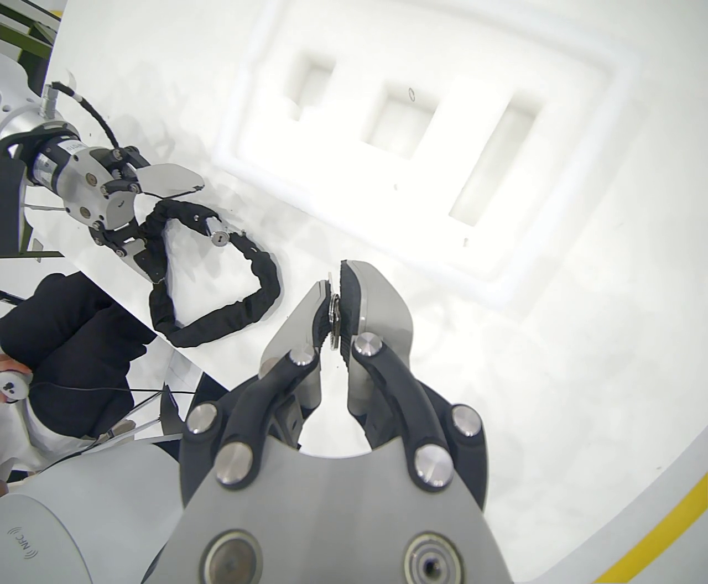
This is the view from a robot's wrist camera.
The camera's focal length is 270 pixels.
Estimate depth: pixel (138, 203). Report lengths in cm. Approx. 36.4 cm
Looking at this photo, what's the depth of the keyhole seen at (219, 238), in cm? Approx. 27.4 cm
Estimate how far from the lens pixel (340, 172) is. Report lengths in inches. Approx. 9.2 in
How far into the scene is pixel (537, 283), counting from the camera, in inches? Approx. 8.9 in
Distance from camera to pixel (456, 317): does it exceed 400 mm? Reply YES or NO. NO
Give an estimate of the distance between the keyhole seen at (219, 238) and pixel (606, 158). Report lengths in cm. Approx. 35.9 cm
